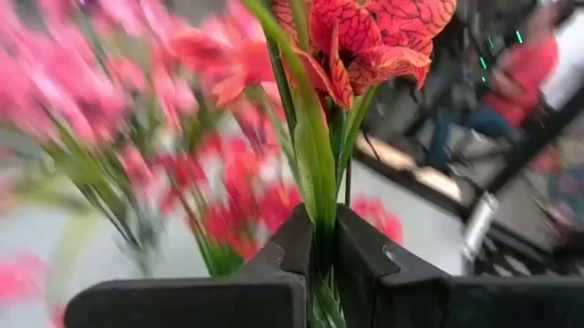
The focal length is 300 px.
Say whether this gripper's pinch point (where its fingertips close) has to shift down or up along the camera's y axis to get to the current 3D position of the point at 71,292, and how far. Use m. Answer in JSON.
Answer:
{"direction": "down", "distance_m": 0.143}

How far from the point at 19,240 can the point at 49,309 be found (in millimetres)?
116

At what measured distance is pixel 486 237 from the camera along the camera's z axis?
2.436ft

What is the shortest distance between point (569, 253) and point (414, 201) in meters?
0.360

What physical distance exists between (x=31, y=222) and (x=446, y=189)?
0.909 meters

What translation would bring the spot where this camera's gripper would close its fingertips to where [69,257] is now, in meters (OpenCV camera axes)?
(-0.323, 0.107, 0.297)

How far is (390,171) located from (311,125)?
751 millimetres

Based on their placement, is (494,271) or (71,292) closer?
(71,292)

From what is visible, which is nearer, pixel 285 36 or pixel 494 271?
pixel 285 36

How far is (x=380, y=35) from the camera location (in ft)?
0.315

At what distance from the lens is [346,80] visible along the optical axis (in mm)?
90

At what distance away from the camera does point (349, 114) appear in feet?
0.324

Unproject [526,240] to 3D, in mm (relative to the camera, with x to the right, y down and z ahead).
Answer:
(600, 192, 756)

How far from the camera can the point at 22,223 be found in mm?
419

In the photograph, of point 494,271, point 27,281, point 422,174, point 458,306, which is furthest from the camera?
point 422,174

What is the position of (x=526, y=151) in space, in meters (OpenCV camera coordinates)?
(0.487, -0.032, 0.613)

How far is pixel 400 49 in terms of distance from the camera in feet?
0.313

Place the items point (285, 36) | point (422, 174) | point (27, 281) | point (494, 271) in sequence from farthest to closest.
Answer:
point (422, 174) > point (494, 271) > point (27, 281) > point (285, 36)

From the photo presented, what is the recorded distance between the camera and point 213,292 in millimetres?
35

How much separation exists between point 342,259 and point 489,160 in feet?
2.407

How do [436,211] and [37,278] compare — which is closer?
[37,278]

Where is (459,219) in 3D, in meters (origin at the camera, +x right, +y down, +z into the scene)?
(0.425, 0.135, 0.759)

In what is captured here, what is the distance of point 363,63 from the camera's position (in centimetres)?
9.3

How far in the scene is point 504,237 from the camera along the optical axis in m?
0.741

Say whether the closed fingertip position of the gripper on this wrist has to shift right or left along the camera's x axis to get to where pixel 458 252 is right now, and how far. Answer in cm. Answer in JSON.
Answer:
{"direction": "right", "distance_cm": 36.2}

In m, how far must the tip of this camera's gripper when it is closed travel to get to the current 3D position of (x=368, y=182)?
0.673

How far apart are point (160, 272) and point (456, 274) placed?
572mm
